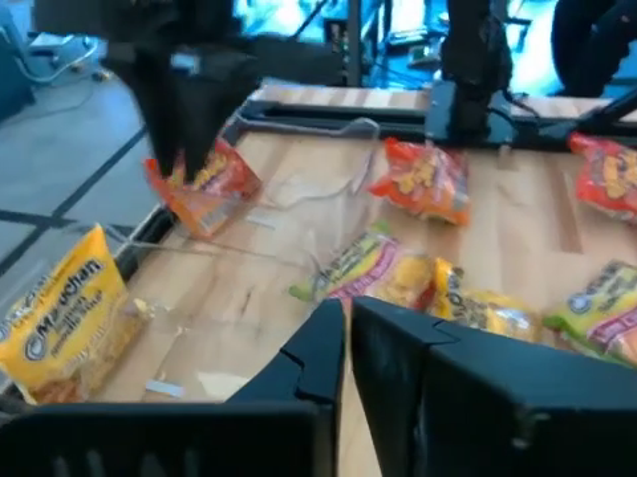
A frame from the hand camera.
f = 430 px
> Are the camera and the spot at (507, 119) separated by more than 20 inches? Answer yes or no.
yes
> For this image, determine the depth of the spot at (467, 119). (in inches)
around 25.6 inches
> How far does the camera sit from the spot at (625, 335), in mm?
around 363 millimeters
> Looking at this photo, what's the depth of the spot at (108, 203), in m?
around 1.970 meters
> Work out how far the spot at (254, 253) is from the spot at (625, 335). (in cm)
around 37.2 centimeters
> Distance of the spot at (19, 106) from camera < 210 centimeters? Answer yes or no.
no
